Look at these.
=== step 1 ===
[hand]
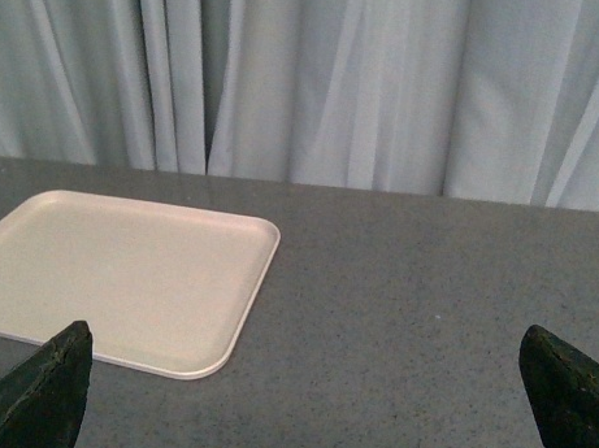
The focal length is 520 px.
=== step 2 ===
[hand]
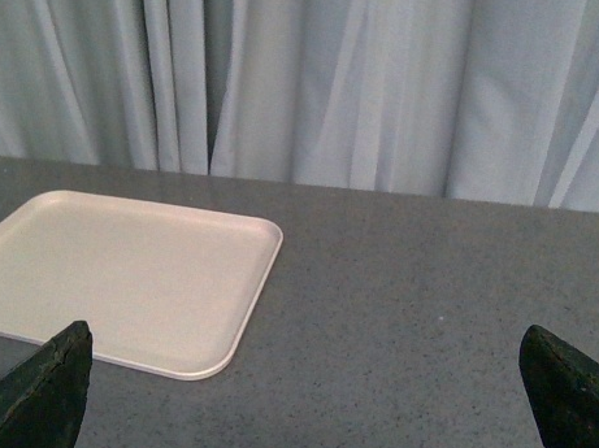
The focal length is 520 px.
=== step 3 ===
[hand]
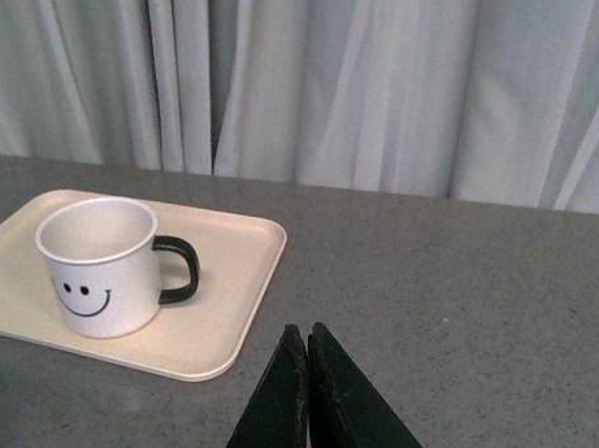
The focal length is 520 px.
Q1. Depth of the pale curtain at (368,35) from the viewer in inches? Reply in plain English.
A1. Estimated at 20.6 in.

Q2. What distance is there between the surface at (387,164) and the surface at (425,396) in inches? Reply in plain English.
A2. Roughly 12.2 in.

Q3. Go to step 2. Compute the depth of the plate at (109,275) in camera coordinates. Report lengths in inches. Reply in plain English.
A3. It's about 19.4 in away.

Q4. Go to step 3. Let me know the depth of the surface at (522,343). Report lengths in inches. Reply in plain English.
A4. Roughly 17.1 in from the viewpoint.

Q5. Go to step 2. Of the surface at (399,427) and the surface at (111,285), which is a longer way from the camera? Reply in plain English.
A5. the surface at (111,285)

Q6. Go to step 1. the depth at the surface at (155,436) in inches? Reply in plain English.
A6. I'd estimate 13.7 in.

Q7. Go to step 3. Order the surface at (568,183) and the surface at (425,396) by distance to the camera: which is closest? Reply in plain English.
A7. That would be the surface at (425,396).

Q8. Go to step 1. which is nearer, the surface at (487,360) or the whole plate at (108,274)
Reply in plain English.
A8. The surface at (487,360) is closer to the camera.

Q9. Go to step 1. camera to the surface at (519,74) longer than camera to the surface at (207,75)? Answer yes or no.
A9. no

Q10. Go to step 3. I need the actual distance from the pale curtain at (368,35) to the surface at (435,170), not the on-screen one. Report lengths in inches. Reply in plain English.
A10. ~7.5 in

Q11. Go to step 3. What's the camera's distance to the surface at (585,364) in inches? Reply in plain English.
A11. About 16.4 in.

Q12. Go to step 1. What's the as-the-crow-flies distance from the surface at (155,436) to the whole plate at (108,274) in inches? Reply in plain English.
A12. I get 7.8 in.

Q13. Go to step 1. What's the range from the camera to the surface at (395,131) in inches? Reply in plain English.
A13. Around 23.7 in.

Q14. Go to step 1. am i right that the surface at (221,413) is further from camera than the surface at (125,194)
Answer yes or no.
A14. no

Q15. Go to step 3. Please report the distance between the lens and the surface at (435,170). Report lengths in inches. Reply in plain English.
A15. Looks like 24.8 in.

